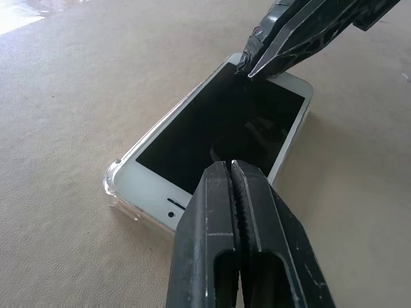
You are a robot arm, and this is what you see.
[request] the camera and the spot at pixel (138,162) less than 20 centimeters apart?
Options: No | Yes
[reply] Yes
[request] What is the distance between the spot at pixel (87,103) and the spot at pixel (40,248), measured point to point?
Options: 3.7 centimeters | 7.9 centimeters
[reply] 7.9 centimeters
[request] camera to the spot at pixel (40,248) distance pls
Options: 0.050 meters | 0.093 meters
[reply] 0.093 meters
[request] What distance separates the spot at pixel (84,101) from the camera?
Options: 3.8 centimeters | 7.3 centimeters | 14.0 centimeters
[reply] 14.0 centimeters
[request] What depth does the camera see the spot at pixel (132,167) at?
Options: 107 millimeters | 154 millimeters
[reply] 107 millimeters
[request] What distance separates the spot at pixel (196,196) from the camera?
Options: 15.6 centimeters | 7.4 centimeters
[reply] 7.4 centimeters
